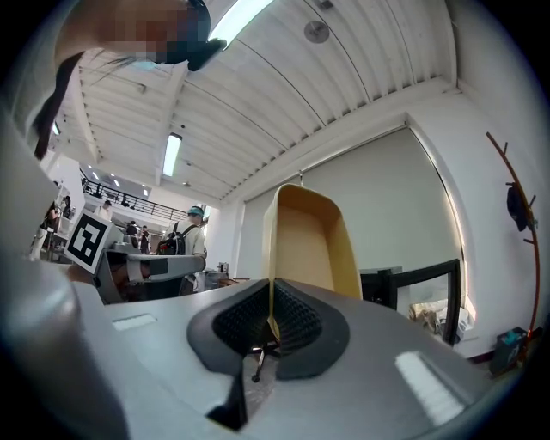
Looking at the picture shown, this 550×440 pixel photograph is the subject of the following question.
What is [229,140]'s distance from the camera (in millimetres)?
1889

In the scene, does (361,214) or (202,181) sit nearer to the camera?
(361,214)

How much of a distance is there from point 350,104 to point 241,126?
152.6cm

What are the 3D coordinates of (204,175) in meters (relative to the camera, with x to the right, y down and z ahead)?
(-1.601, -0.939, 2.732)

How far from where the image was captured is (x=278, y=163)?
2.235 m

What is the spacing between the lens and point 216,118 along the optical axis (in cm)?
149.6

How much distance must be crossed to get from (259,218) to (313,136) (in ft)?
5.874

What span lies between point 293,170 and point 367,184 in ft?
3.975

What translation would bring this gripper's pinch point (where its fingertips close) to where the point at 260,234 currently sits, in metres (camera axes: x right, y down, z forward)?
(-0.250, 0.290, 2.361)

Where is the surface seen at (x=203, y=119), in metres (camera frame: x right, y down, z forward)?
(-1.026, -1.397, 1.488)

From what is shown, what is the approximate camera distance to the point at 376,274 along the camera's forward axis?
1.141 ft

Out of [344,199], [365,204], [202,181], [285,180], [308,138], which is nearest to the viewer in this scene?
[365,204]

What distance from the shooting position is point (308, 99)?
1.263m

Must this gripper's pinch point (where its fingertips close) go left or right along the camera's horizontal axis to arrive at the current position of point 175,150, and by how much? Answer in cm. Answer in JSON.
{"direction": "left", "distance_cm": 146.9}

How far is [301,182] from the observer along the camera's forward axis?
6.806 ft

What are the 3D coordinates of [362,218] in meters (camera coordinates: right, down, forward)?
(0.979, 0.027, 1.286)

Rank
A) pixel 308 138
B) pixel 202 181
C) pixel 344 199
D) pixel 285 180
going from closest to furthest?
pixel 344 199 → pixel 308 138 → pixel 285 180 → pixel 202 181

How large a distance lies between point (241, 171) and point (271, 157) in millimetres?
749

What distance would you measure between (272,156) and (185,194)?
2638 millimetres

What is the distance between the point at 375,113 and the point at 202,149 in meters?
2.719

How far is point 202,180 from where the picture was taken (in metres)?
2.907

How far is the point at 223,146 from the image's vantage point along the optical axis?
78.63 inches

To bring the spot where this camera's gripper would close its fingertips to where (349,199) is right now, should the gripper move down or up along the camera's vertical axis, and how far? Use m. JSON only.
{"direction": "up", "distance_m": 0.253}

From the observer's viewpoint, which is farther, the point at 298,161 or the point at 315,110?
the point at 298,161

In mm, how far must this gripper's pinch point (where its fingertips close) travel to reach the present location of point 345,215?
1587

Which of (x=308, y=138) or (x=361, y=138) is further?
(x=308, y=138)

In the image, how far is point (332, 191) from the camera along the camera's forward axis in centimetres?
164.3
